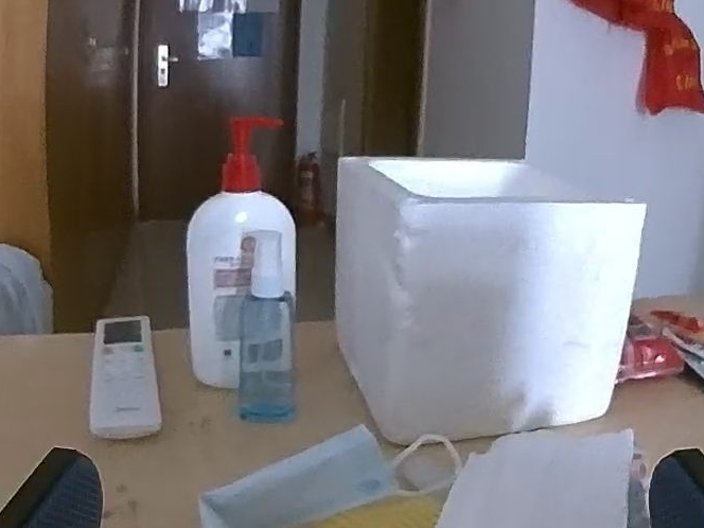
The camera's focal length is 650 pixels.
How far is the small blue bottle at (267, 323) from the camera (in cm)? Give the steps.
Real size ≈ 13.0 cm
Endpoints: (267, 231), (267, 421)
Size in the image = 421 - 231 = 190 px
Distance = focal length × real size / size in the image = 650 × 13.0 / 190 = 44.5 cm
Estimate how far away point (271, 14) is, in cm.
388.0
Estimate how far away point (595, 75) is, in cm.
172.2
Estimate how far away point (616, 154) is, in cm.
181.2
